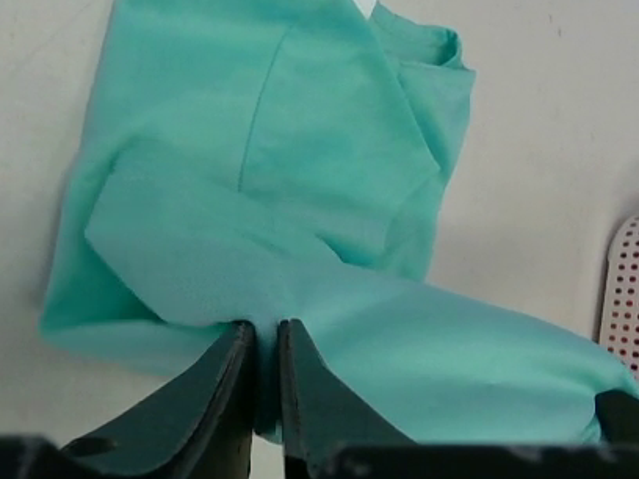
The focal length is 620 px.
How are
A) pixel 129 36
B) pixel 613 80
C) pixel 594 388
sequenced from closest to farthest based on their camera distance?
pixel 129 36 → pixel 594 388 → pixel 613 80

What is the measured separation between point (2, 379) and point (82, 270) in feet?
0.181

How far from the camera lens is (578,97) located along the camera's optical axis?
0.539m

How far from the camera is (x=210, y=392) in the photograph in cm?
9.4

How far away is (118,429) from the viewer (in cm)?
7.9

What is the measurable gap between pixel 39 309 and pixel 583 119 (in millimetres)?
476

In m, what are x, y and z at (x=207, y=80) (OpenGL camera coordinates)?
(-0.053, 0.075, -0.291)

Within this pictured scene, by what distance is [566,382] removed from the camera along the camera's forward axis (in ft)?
0.920

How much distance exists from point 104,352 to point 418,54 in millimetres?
264

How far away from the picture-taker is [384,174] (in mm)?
370

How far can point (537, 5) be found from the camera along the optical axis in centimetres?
48.6

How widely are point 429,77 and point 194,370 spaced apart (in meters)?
0.322

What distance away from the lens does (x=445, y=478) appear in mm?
32

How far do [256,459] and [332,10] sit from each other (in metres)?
0.245

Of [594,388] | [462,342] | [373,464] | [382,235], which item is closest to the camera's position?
[373,464]

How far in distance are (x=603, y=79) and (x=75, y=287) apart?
0.507 meters

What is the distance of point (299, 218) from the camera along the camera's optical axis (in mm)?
326

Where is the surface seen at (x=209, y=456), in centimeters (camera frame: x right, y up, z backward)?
(-1.4, -2.7, -7.6)

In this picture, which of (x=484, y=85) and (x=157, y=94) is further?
(x=484, y=85)

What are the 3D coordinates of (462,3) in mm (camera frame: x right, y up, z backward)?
(96, 159, -423)

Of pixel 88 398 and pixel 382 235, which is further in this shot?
pixel 382 235

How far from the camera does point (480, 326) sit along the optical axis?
24.6 centimetres
